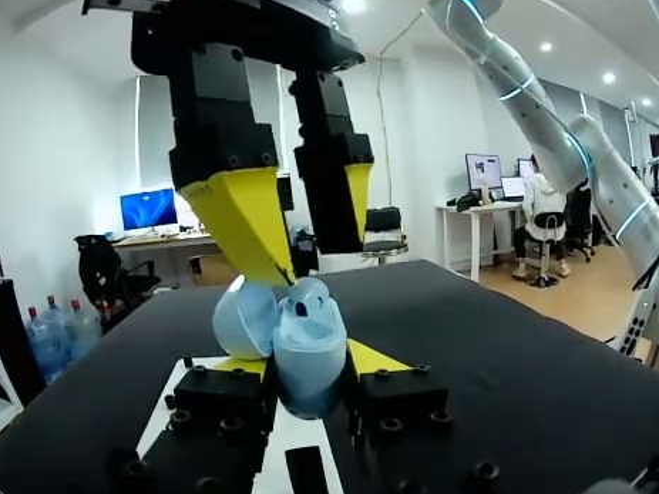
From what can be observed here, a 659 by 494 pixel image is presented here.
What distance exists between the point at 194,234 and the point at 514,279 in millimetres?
2864

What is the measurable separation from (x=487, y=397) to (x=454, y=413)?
38 mm

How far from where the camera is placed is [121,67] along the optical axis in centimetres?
204.0

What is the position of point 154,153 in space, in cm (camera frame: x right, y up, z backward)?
(-175.0, 93.0, -253.5)

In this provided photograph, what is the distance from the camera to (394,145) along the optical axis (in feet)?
9.42

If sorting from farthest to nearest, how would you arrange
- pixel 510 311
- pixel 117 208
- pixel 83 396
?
pixel 117 208 → pixel 510 311 → pixel 83 396

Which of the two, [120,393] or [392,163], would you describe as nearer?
[120,393]

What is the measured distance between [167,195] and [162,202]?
0.264 ft

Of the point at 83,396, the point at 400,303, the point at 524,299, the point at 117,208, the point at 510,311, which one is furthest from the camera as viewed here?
the point at 117,208

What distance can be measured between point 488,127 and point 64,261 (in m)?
4.28

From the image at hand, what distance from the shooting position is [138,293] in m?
1.89

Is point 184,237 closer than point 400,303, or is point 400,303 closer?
point 400,303

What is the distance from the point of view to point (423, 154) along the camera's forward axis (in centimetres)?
276.8

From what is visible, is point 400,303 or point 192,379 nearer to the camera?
point 192,379

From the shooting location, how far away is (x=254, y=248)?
0.273 feet

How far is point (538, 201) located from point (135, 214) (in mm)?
3681

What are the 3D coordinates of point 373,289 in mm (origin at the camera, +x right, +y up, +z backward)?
(85, -82, -568)

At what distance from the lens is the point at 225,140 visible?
0.230ft

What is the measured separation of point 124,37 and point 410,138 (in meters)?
2.93

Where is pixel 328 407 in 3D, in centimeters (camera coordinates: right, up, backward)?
(0.0, -5.6, -9.4)

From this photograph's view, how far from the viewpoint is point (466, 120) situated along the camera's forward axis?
2.71 m

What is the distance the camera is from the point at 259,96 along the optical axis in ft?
8.56

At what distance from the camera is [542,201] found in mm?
2064
